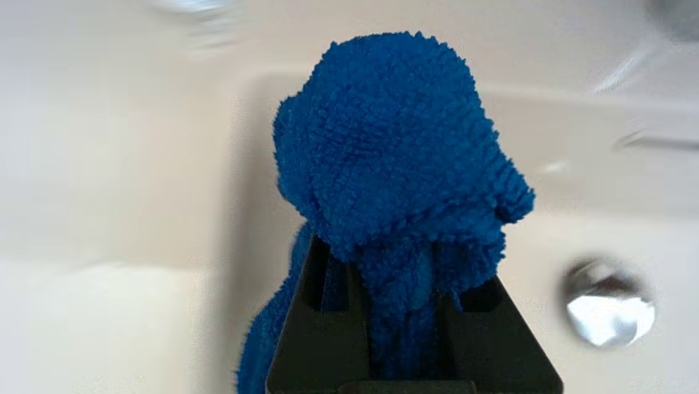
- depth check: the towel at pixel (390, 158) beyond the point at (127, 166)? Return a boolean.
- False
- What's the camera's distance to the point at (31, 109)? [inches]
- 12.0 in.
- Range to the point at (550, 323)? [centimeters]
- 33.6 cm.
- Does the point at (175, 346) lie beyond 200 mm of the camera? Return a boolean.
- True
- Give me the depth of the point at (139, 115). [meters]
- 0.306 m.
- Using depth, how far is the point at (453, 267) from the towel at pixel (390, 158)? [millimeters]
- 27 mm.
